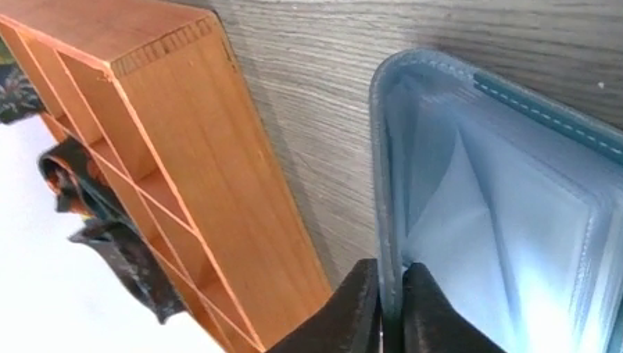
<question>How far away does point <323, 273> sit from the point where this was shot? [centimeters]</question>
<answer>It's 32.8 cm away.</answer>
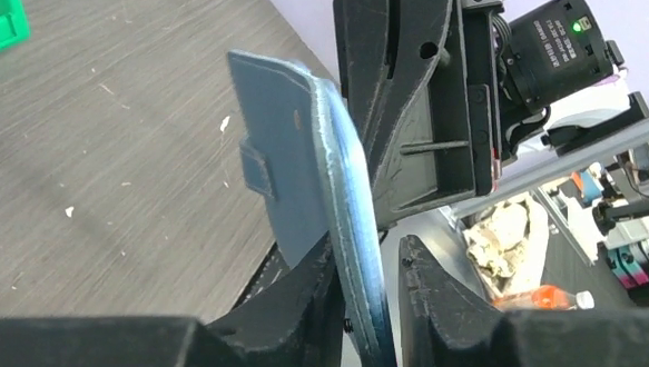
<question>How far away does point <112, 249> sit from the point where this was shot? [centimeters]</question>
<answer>It's 49.7 cm away.</answer>
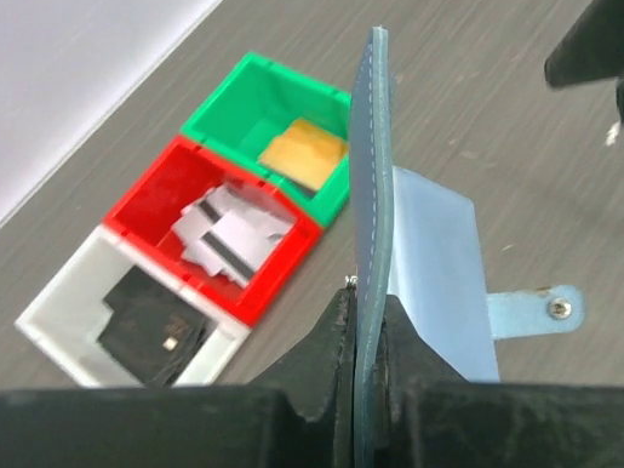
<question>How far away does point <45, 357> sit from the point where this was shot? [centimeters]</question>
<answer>It's 58.7 cm away.</answer>
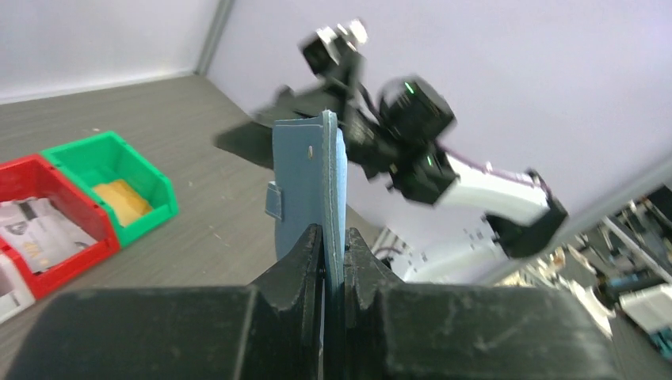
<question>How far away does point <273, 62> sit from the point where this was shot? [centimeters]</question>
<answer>It's 92.0 cm away.</answer>
